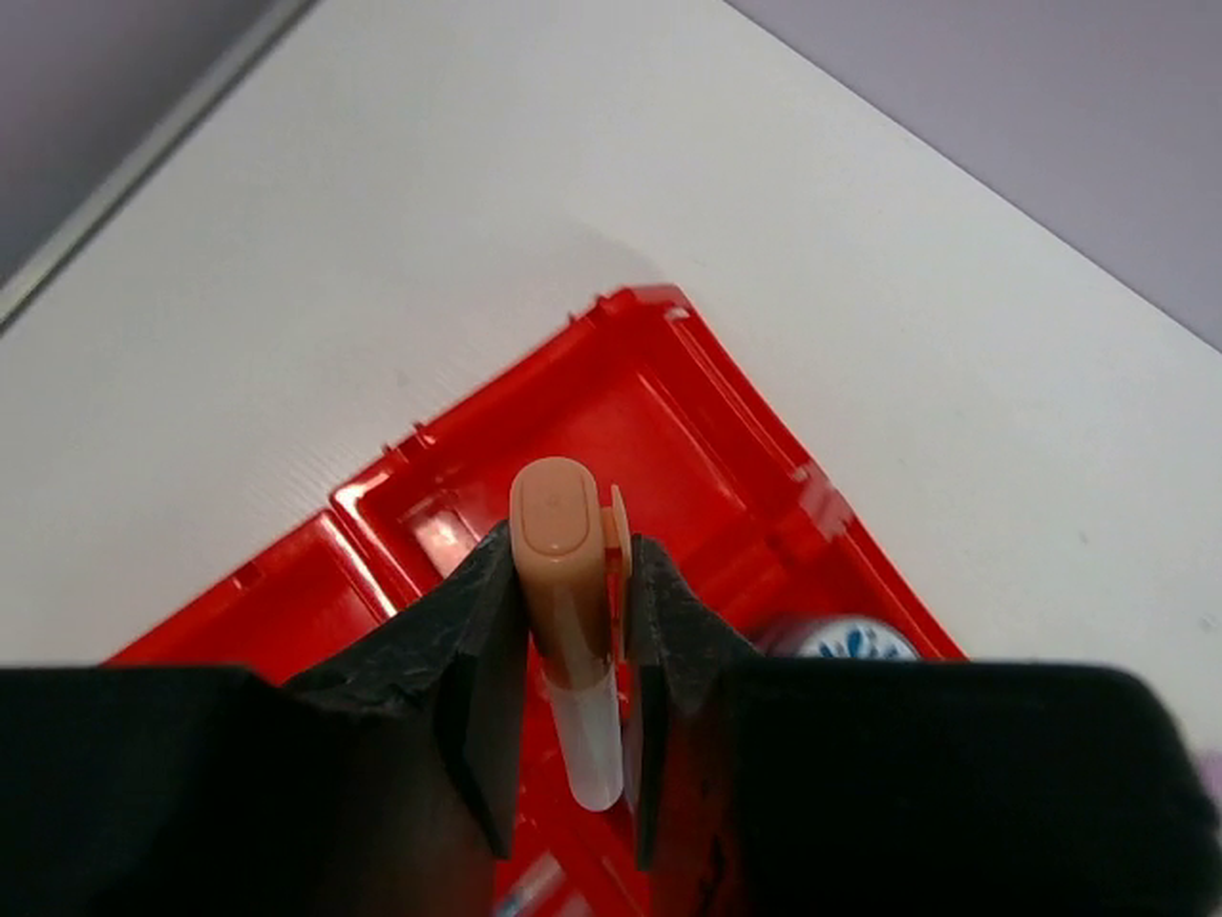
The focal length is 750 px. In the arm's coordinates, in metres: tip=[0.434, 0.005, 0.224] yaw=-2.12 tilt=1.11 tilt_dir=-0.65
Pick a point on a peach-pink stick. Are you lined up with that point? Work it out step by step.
Peach-pink stick: at (554, 526)
Where the gripper would land, going straight down: (580, 549)
Error right in the image ≈ -0.008 m
Error up in the image ≈ 0.001 m
Image right, in the arm's axes = (cos(yaw), sin(yaw)) = (cos(-2.12), sin(-2.12)) = (-0.522, -0.853)
Image up, in the arm's axes = (-sin(yaw), cos(yaw)) = (0.853, -0.522)
Move = error right · image right + error up · image up = -0.008 · (-0.522, -0.853) + 0.001 · (0.853, -0.522) = (0.005, 0.006) m
New position = tip + move = (0.434, 0.005) + (0.005, 0.006) = (0.439, 0.011) m
Length of the move = √(0.005² + 0.006²) = 0.008 m
Lined up (within 0.02 m)? 0.008 < 0.02, so yes
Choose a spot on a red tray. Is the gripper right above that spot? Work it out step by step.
Red tray: at (697, 411)
Where the gripper would land, going straight down: (580, 549)
Error right in the image ≈ 0.081 m
Error up in the image ≈ 0.086 m
Image right, in the arm's axes = (cos(yaw), sin(yaw)) = (cos(-2.12), sin(-2.12)) = (-0.522, -0.853)
Image up, in the arm's axes = (-sin(yaw), cos(yaw)) = (0.853, -0.522)
Move = error right · image right + error up · image up = 0.081 · (-0.522, -0.853) + 0.086 · (0.853, -0.522) = (0.031, -0.114) m
New position = tip + move = (0.434, 0.005) + (0.031, -0.114) = (0.465, -0.109) m
Length of the move = √(0.031² + (-0.114)²) = 0.118 m
Lined up (within 0.02 m)? 0.118 ≥ 0.02, so no
